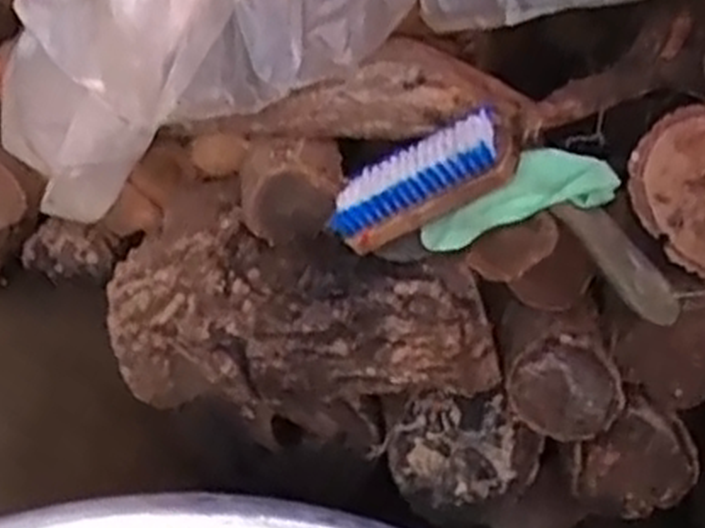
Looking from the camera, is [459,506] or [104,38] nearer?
[104,38]

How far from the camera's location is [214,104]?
2.057ft

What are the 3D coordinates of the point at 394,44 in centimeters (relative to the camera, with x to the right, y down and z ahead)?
(3.0, -15.2, 68.0)

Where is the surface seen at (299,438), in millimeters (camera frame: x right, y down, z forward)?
(-45, 149, 865)

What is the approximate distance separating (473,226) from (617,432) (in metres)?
0.22

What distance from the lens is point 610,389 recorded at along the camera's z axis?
2.389 feet

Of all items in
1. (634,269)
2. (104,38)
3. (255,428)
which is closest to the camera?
(104,38)

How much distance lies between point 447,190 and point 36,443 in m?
0.61

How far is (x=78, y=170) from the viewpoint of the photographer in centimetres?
70.6

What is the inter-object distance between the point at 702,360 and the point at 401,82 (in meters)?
0.31

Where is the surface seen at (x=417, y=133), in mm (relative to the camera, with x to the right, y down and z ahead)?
(45, -91, 685)

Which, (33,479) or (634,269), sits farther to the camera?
(33,479)

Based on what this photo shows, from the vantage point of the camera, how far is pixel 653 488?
783mm

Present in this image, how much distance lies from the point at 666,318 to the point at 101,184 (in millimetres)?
414

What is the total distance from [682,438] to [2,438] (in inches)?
26.22

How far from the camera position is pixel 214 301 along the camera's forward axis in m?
0.71

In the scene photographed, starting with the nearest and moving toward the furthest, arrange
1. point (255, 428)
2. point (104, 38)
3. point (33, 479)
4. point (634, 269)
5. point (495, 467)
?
1. point (104, 38)
2. point (634, 269)
3. point (495, 467)
4. point (255, 428)
5. point (33, 479)

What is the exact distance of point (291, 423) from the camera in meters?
0.86

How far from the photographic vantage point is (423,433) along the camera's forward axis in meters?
0.79

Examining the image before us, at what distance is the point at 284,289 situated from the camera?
0.70 m

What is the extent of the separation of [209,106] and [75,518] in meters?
0.28

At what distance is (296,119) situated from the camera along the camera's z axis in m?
0.69

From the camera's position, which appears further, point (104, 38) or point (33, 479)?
point (33, 479)
